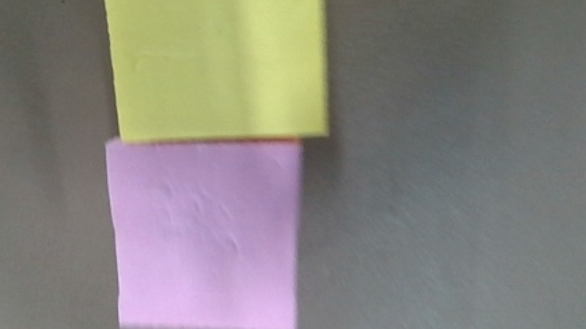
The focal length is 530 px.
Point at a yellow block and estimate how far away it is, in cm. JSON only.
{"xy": [212, 28], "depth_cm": 15.1}
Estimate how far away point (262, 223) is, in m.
0.167
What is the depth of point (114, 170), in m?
0.167
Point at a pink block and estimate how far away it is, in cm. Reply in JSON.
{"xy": [208, 237], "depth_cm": 17.0}
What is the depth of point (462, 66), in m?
0.202
